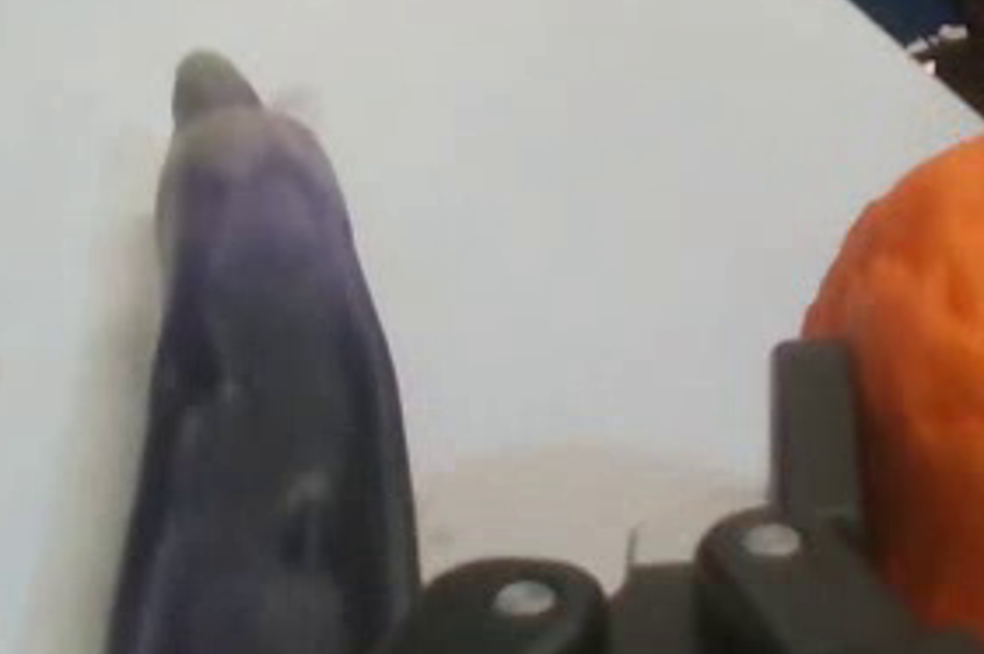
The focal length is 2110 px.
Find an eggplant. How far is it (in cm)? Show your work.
Pixel: (271, 519)
Edges: (139, 485), (410, 516)
Size in the image = √((410 - 139)² + (516 - 485)²) = 273 px
Physical size ≈ 3.1 cm
Distance = focal length · physical size / size in the image = 2110 · 3.1 / 273 = 24.0 cm
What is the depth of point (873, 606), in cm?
12.9
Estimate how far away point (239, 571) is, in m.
0.229
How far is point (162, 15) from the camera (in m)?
0.361
